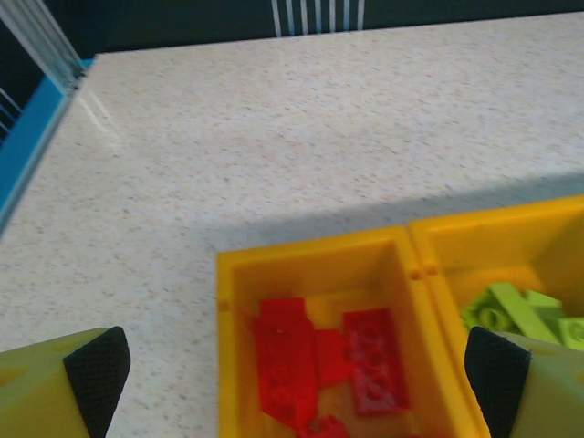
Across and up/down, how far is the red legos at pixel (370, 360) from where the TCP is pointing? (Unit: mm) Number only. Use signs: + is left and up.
[-49, -118]
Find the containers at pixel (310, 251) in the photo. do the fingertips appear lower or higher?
lower
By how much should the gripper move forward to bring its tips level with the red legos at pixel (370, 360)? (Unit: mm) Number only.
100
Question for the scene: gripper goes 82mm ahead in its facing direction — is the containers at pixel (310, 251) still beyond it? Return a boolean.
true
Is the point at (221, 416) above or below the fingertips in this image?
below
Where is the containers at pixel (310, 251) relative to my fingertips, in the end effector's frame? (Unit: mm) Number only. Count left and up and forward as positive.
[-8, -47, 122]
